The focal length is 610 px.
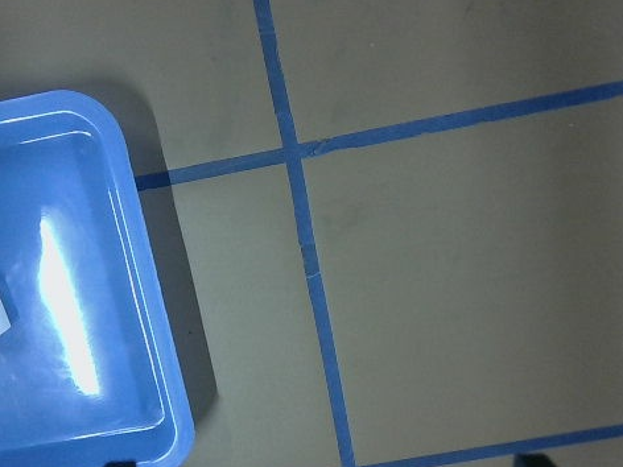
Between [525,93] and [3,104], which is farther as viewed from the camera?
[525,93]

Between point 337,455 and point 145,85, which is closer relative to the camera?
point 145,85

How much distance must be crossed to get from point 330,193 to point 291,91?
7.1cm

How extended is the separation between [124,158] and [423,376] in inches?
9.96

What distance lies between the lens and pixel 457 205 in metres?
0.415

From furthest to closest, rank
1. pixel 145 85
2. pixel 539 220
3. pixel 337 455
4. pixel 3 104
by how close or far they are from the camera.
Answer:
pixel 337 455 → pixel 539 220 → pixel 145 85 → pixel 3 104

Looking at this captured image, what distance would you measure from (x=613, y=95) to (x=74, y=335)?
394 millimetres

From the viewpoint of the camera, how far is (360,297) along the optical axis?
42.6 cm

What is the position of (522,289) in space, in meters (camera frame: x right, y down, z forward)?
(0.144, 0.039, 0.429)

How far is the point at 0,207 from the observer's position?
40.5 centimetres

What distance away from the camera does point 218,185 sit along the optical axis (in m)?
0.407

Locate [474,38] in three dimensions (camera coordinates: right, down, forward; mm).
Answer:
(102, -122, 393)

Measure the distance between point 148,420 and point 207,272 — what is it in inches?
4.77

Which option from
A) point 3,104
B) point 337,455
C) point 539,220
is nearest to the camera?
point 3,104

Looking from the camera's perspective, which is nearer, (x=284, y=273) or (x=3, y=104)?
(x=3, y=104)

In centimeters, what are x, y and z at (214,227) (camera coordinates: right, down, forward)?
(-6.6, -0.4, 41.3)

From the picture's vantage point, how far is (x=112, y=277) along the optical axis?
417 millimetres

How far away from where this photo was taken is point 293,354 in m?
0.433

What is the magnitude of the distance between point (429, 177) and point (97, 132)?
0.214 meters

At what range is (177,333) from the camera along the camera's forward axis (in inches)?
16.82

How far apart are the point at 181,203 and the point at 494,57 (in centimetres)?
22.2

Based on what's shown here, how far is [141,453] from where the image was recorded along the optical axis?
422 millimetres

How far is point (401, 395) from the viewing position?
0.442m
